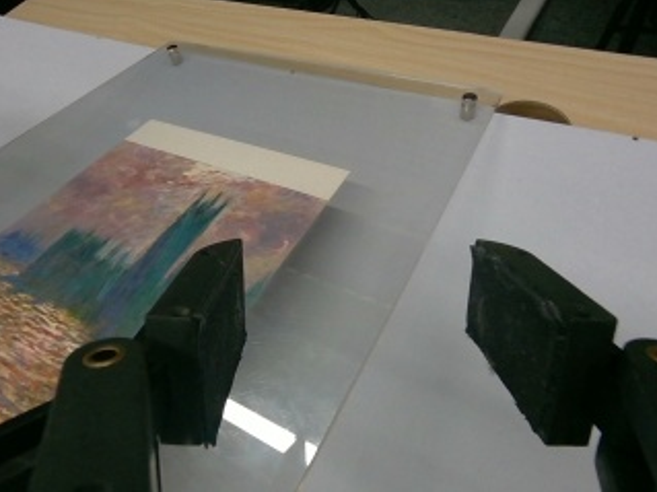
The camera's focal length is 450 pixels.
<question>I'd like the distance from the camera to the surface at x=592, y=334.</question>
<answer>6.8 cm</answer>
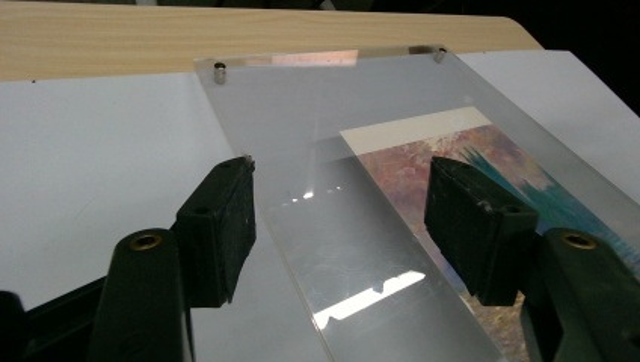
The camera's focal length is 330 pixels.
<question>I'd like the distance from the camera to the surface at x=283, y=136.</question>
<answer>22.3 cm</answer>
